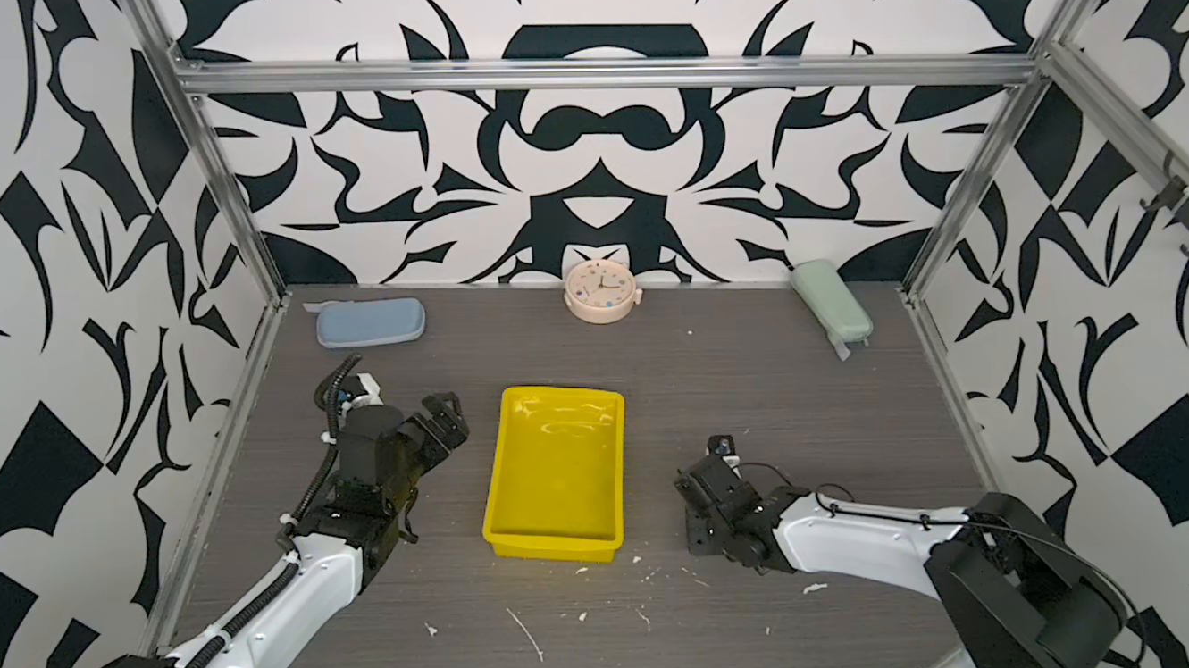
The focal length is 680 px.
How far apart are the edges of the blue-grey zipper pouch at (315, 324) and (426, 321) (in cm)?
19.0
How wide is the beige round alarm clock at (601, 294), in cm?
13.0
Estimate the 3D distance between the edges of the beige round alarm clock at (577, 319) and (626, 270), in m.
0.14
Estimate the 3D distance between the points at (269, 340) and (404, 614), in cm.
59.4
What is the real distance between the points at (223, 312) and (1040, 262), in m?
1.25
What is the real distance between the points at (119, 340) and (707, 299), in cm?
91.2
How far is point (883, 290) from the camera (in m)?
1.25
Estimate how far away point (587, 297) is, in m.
1.19
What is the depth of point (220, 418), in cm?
111.3
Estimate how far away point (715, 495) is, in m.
0.73
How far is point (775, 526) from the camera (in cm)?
65.0
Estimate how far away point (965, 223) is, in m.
1.14
